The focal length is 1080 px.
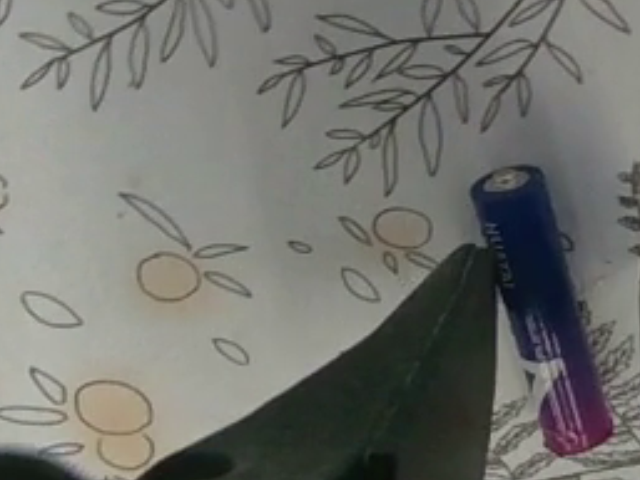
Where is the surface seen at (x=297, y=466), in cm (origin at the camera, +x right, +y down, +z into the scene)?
(-0.1, 1.5, 7.8)

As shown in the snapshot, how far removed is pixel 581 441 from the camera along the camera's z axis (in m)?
0.161

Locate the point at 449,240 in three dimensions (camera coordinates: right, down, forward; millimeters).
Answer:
(19, 0, 154)

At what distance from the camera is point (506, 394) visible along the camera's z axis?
0.540 feet

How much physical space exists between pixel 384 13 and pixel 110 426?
0.076 meters

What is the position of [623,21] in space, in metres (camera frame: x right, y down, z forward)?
(0.040, -0.029, 0.137)

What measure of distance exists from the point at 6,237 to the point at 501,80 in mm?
72

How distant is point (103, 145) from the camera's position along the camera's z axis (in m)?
0.154

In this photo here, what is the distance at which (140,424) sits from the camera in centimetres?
17.4

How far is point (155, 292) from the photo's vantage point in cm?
16.4

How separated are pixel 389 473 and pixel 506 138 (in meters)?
0.079

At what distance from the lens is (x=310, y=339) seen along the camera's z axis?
0.164 metres

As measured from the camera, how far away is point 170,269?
162 mm

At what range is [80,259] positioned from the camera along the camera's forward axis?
0.163m

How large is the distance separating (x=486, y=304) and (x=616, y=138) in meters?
0.030

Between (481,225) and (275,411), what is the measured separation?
0.064 m

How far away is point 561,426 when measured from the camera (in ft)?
0.525
